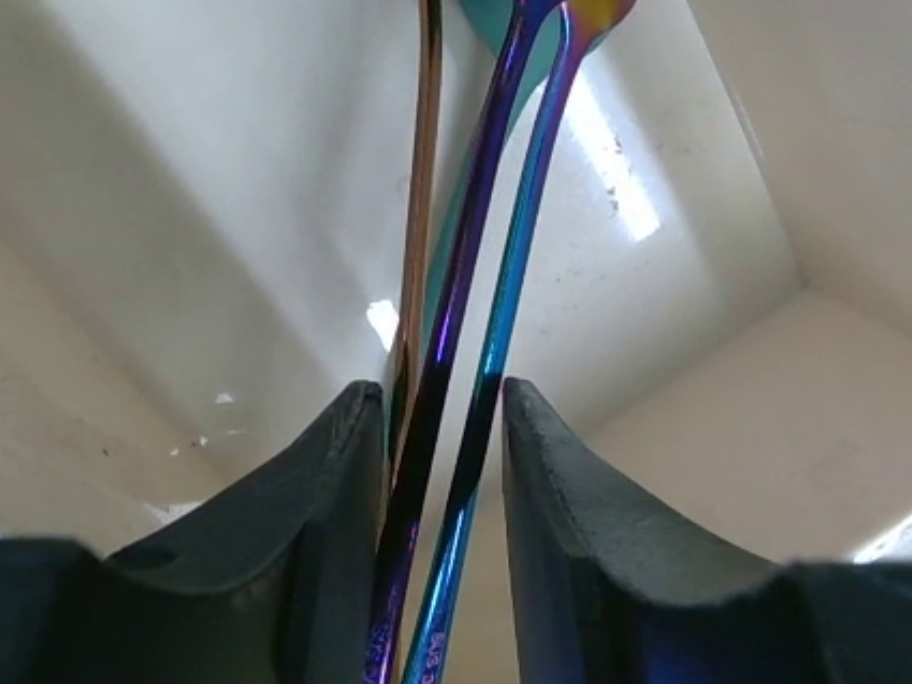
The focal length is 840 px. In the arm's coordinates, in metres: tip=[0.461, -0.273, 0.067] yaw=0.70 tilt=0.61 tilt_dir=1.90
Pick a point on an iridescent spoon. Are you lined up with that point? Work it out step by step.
Iridescent spoon: pixel (597, 11)
Going straight down, the gripper lands at: (400, 331)
Offset right in the picture ≈ 0.028 m
Offset up in the picture ≈ 0.066 m
Picture right, in the arm's axes = (cos(yaw), sin(yaw)) = (cos(0.70), sin(0.70)) = (0.765, 0.644)
Picture up, in the arm's axes = (-sin(yaw), cos(yaw)) = (-0.644, 0.765)
Move = offset right · picture right + offset up · picture up = 0.028 · (0.765, 0.644) + 0.066 · (-0.644, 0.765) = (-0.021, 0.069) m
Goal = tip + move = (0.461, -0.273) + (-0.021, 0.069) = (0.440, -0.204) m
Distance to move = √((-0.021)² + 0.069²) = 0.072 m
Lined up (within 0.02 m)? 0.072 ≥ 0.02, so no
